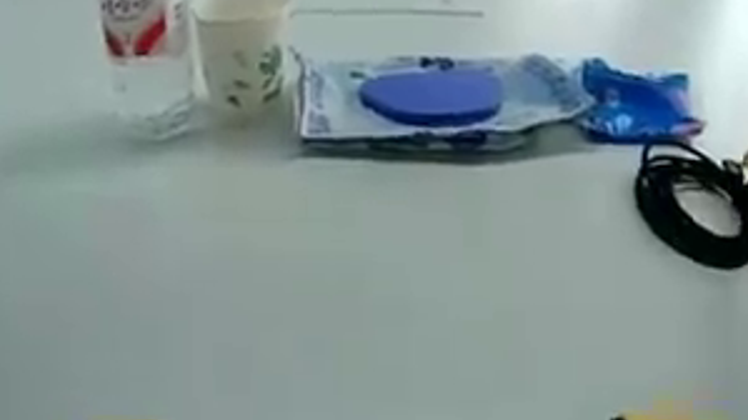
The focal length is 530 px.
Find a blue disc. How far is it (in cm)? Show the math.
Position in the image: (431, 96)
Edges: (361, 95), (501, 95)
Apparent size = 501 - 361 = 140 px
Real size ≈ 10.4 cm
Depth = focal length × real size / apparent size = 530 × 10.4 / 140 = 39.4 cm
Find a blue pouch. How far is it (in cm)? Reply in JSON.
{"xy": [639, 96], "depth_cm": 42.6}
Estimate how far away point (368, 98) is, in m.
0.376
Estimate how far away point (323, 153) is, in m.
0.339
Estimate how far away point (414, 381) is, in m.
0.219
